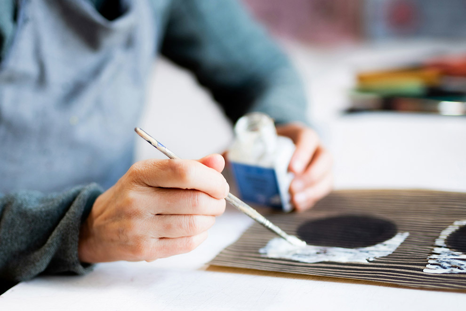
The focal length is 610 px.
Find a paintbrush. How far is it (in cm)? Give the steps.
Pixel: (230, 196)
Endpoints: (134, 130), (301, 246)
Span in the image = √((301 - 134)² + (246 - 130)²) = 203 px
Physical span ≈ 17.0 cm
Distance from the camera = focal length × physical span / span in the image = 610 × 17.0 / 203 = 51.1 cm
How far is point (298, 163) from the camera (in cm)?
60.4
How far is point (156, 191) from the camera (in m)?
0.469
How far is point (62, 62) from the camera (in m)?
0.658
